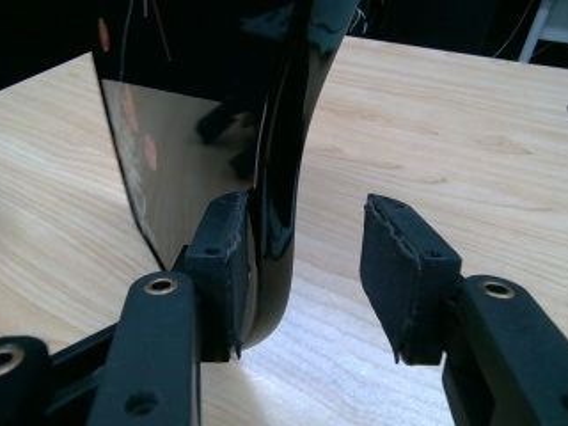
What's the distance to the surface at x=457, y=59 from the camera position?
approximately 0.42 m
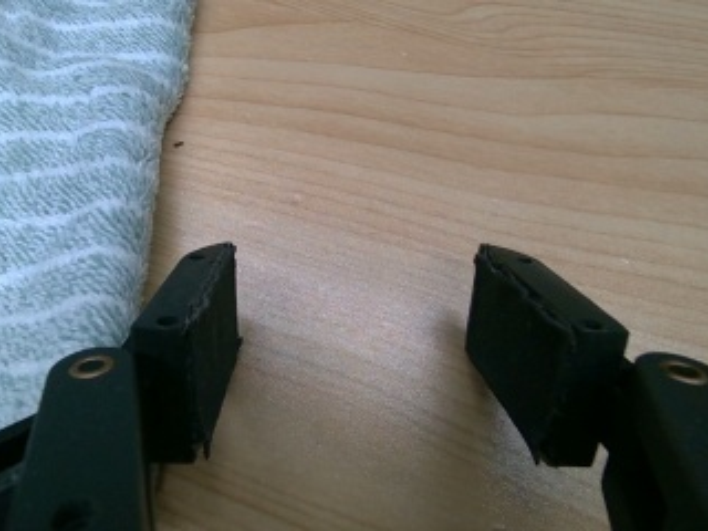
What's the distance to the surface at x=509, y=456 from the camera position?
approximately 0.10 m
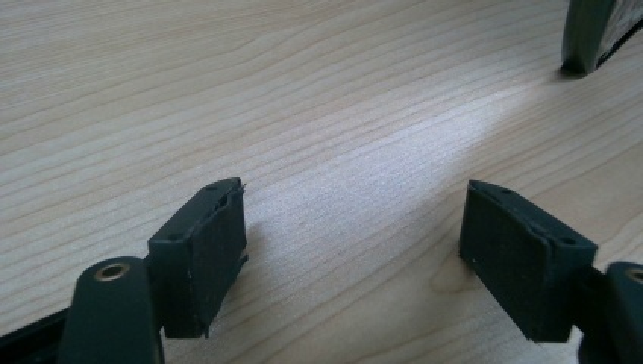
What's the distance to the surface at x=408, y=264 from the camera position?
approximately 0.10 m
